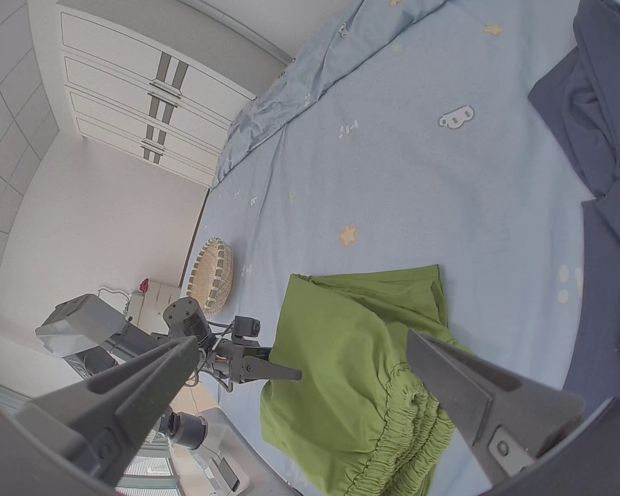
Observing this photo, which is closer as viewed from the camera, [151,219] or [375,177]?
[375,177]

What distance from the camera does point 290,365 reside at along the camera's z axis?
28.9 cm

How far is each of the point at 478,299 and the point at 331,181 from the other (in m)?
0.32

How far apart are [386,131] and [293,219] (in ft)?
0.85

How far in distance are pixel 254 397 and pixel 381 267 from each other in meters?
0.37

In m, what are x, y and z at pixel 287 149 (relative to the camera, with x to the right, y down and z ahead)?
(-0.066, -0.294, 0.632)

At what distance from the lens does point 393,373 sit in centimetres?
19.2

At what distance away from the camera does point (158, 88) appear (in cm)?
110.1

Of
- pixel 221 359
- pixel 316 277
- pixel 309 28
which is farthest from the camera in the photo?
pixel 309 28

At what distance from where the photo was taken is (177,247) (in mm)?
2919

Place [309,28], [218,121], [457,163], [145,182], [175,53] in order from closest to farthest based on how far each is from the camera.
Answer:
[457,163] < [175,53] < [309,28] < [218,121] < [145,182]

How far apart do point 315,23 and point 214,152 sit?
4.379ft

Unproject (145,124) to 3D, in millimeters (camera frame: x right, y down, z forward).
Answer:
(-1390, -1033, 1443)

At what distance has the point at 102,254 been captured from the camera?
238.0cm

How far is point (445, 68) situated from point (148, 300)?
144.45 inches

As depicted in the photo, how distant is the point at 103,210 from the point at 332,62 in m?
3.37

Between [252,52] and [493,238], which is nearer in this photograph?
[493,238]

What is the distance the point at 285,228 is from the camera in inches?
19.89

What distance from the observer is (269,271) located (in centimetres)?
50.2

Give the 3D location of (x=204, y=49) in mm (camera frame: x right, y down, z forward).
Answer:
(-628, -1197, 965)

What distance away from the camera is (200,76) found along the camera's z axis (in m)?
1.04

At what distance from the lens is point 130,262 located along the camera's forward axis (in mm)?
2612

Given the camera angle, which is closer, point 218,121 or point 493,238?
point 493,238
